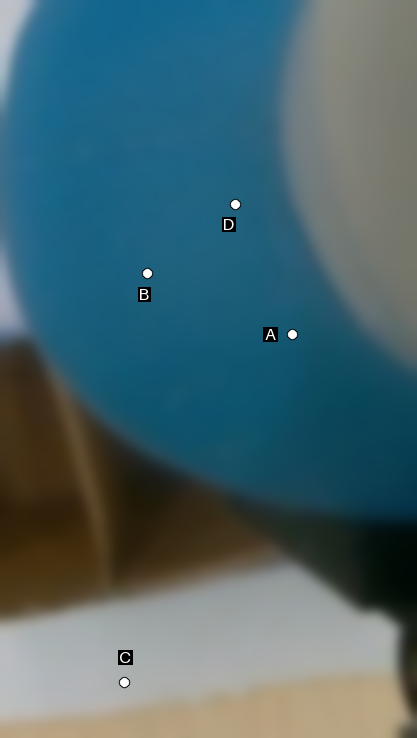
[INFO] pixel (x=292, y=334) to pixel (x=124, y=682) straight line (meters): 0.45
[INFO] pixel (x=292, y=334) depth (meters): 0.08
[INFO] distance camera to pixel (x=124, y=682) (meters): 0.49
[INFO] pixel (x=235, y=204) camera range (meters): 0.08
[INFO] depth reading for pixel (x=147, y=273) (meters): 0.08
